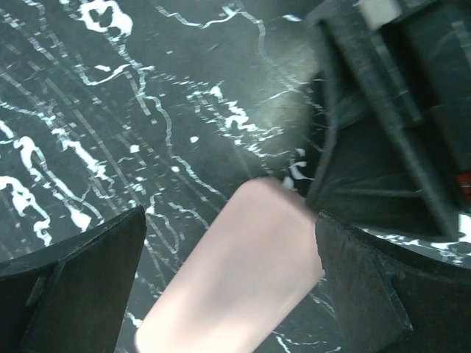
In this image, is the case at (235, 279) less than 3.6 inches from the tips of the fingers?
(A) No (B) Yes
B
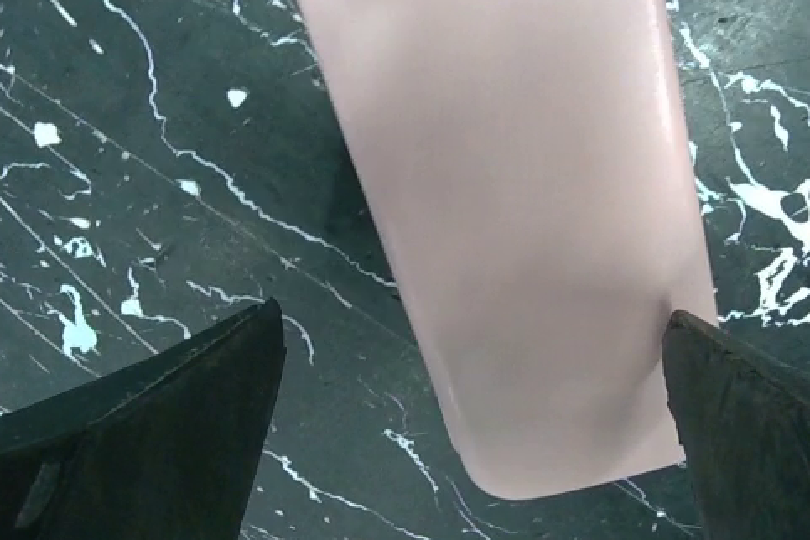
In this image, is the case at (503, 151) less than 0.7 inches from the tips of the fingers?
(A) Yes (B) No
B
